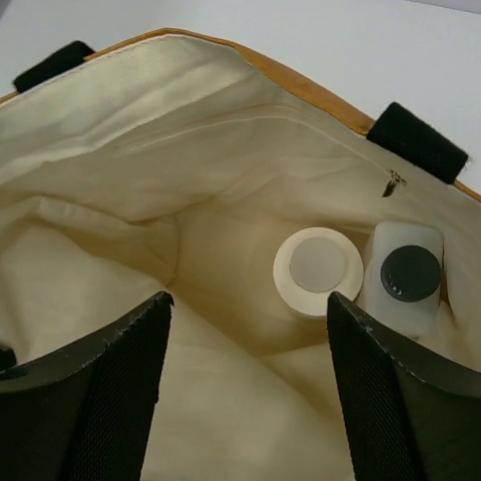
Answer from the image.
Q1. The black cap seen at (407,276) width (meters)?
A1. 0.036 m

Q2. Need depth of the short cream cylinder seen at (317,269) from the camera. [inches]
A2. 10.9 in

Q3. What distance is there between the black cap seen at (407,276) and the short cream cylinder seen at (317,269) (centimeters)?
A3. 6.0 cm

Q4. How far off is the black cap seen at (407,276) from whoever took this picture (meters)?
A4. 0.247 m

